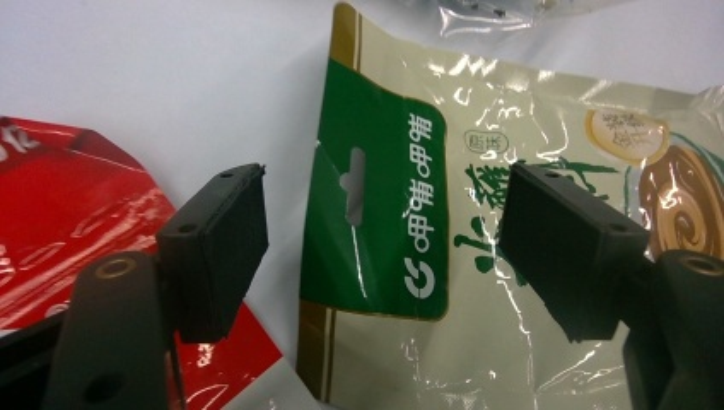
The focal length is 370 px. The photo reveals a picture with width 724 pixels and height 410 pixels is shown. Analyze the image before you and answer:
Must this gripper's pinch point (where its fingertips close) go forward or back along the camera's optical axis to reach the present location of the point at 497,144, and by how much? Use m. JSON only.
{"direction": "forward", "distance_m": 0.034}

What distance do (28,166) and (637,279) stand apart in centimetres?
14.8

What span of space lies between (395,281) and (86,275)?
0.072 m

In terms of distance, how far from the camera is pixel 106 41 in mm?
135

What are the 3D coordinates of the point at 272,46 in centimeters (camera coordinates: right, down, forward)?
(-3.5, -6.2, 14.5)

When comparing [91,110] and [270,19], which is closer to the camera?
[91,110]

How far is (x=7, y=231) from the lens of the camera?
9.9 cm

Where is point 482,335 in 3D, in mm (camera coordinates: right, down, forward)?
(39, 42, 119)

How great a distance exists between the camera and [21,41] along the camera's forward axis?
0.428 feet

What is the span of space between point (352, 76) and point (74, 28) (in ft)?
0.352

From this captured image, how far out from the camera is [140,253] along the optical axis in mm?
70

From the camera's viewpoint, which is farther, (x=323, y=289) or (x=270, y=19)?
(x=270, y=19)

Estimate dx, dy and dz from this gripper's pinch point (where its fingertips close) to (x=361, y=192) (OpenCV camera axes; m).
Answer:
(-0.005, 0.001, 0.001)

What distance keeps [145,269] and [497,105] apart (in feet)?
0.438

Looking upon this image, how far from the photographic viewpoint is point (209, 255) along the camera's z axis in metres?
0.070

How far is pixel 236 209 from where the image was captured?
8.2 cm

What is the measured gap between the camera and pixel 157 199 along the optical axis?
113 mm

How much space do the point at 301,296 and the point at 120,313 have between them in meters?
0.050

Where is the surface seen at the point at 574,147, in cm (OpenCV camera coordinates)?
(7.8, -2.1, 13.5)

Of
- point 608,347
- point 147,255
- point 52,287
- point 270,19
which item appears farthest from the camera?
point 270,19

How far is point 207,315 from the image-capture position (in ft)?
0.240

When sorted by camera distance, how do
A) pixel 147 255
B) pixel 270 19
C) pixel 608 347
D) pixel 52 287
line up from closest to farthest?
pixel 147 255 → pixel 52 287 → pixel 608 347 → pixel 270 19

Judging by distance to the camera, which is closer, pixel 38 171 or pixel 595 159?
pixel 38 171

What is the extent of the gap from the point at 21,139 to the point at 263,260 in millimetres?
73

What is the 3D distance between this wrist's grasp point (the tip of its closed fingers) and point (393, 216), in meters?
0.010

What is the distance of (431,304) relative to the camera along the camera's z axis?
0.363 ft

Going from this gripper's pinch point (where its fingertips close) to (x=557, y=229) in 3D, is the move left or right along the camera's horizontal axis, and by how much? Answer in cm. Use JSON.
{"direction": "right", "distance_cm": 3.8}
